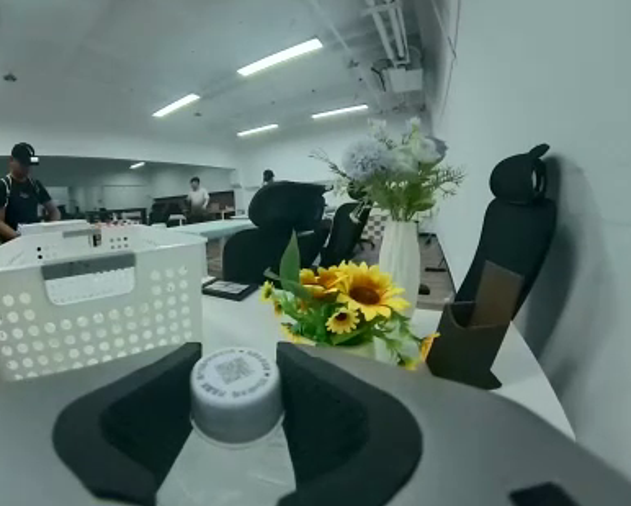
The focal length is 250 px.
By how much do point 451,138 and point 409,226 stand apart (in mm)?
3146

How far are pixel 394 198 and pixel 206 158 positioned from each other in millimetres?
6387

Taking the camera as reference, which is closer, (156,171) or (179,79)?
(179,79)

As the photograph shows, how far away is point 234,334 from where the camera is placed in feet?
1.524

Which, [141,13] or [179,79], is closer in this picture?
[141,13]

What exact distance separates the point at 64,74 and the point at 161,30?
214.0cm

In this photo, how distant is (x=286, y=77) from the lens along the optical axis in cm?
425.0

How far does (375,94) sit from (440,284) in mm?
3837

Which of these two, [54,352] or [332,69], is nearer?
[54,352]

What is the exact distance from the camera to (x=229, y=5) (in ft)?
6.962

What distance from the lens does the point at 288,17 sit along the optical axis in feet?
8.449

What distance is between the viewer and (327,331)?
0.303m

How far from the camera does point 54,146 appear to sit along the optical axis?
2636 millimetres

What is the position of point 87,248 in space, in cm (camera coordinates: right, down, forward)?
(-45.8, 0.3, 36.5)

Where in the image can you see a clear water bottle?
(229, 472)

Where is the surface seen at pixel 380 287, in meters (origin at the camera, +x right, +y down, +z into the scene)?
(0.081, 0.043, 0.322)

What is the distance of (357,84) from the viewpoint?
15.723 feet

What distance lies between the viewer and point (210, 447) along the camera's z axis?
225 millimetres
